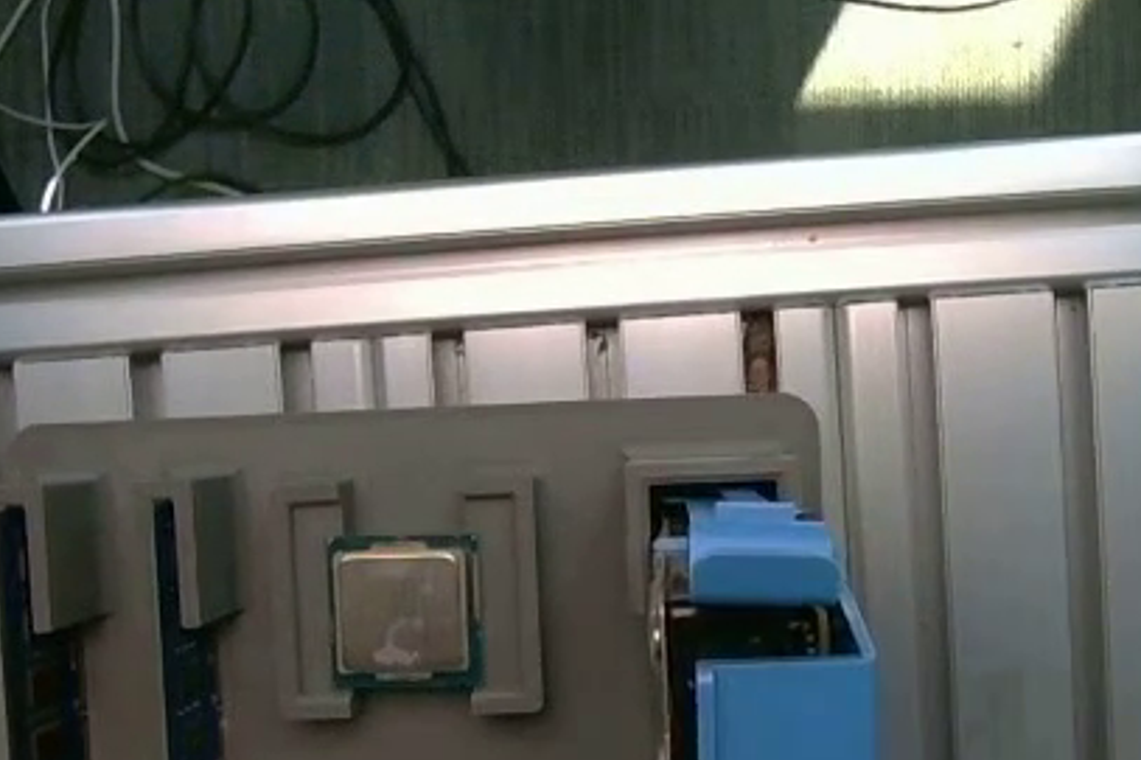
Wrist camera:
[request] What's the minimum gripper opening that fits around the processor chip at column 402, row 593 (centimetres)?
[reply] 3.4
